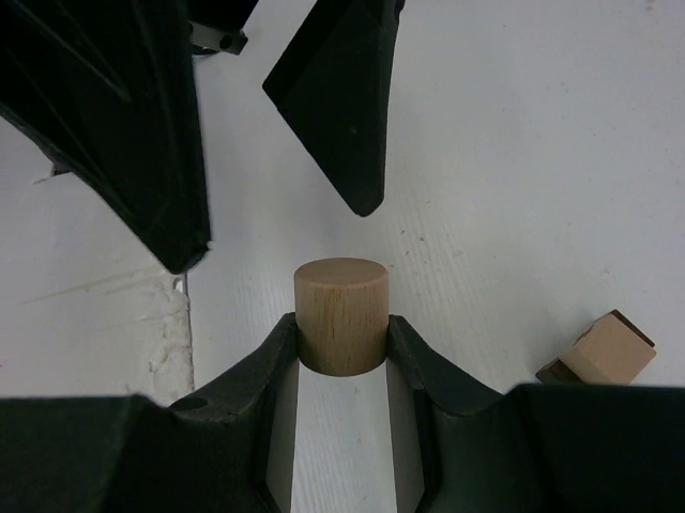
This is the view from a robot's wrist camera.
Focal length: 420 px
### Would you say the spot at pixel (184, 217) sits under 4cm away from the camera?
nope

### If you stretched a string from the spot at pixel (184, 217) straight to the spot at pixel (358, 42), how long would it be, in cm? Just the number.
11.1

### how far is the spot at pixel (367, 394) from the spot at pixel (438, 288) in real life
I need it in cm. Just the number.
8.6

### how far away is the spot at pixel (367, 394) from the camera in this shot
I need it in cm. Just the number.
26.8

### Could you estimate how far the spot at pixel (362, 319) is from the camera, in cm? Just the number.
12.1

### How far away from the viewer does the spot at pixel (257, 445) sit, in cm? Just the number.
7.6

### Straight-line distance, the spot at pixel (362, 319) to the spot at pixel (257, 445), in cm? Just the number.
5.2

